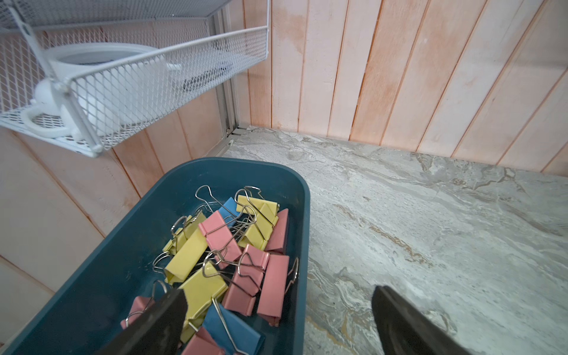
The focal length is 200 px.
I'd like to know the width of the binder clips. Answer: 27 mm
Measure the binder clips for me, longest side. Answer: 50 mm
In this image, which is closer: the table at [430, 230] or the storage box? Answer: the storage box
